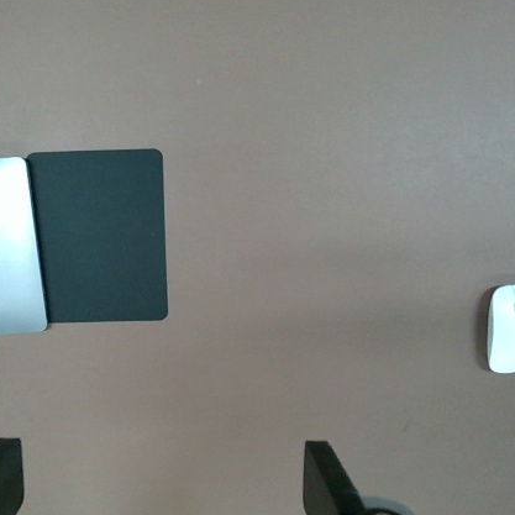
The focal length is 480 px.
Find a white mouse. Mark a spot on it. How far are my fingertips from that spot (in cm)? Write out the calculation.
Where the fingertips would meet: pixel (162, 465), depth ≈ 16.4 cm
White mouse: pixel (514, 313), depth ≈ 57.3 cm
Ahead = object depth - fingertip depth = 57.3 - 16.4 = 40.9 cm
Right of the fingertips ≈ 39.9 cm
Down from the fingertips ≈ -2.8 cm
Distance = √(ahead² + right² + down²) = √(40.9² + 39.9² + (-2.8)²) = 57.2 cm
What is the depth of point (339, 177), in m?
0.570
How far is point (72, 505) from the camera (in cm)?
63.6
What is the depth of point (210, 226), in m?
0.579
